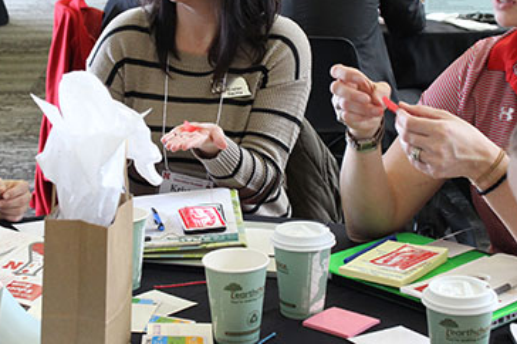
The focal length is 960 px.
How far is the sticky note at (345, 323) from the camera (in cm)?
141.0
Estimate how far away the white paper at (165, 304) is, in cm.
149.2
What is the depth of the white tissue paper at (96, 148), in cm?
117.8
